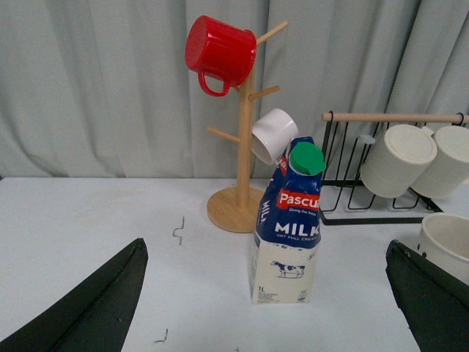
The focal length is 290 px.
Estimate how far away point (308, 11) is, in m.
0.429
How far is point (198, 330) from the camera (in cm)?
33.8
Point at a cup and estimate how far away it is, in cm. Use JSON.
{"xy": [220, 50], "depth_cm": 34.7}
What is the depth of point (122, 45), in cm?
45.2
